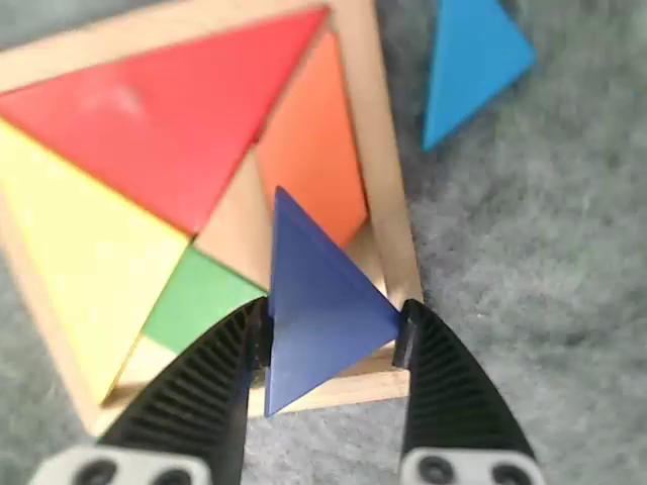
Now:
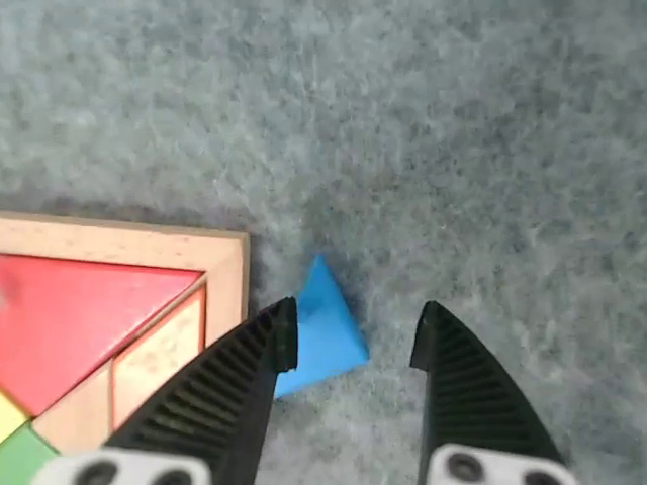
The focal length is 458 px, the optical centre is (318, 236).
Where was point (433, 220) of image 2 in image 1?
out of view
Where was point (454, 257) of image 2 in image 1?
out of view
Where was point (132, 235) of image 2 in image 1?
out of view
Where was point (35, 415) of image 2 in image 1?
[196, 232]
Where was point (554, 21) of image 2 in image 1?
out of view
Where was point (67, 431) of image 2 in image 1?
[230, 241]
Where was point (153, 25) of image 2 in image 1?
out of view
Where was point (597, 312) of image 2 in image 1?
out of view
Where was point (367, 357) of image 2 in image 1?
[534, 57]
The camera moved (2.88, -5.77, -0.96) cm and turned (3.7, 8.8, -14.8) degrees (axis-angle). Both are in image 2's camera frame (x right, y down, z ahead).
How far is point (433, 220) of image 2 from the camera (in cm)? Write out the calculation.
Match in image 1: out of view, so can't triangulate
Depth by eye ≈ 12.6 cm
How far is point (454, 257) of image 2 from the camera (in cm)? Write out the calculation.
Match in image 1: out of view, so can't triangulate
Depth by eye ≈ 12.8 cm
